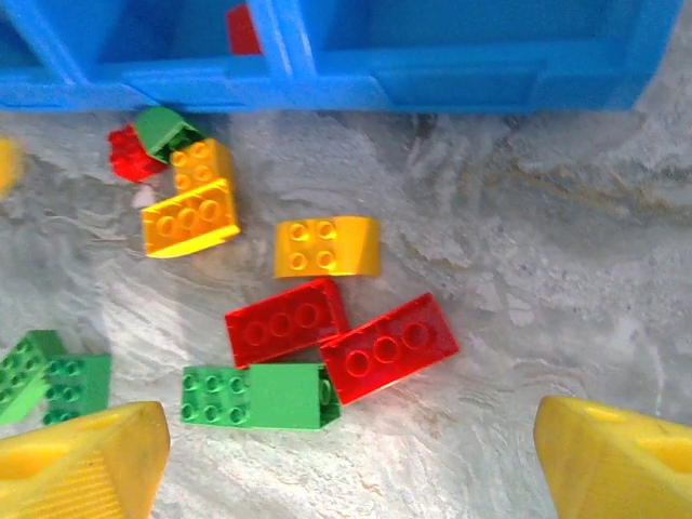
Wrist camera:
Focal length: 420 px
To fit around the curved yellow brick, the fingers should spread 3.1 centimetres.
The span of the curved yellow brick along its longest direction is 6.0 centimetres.
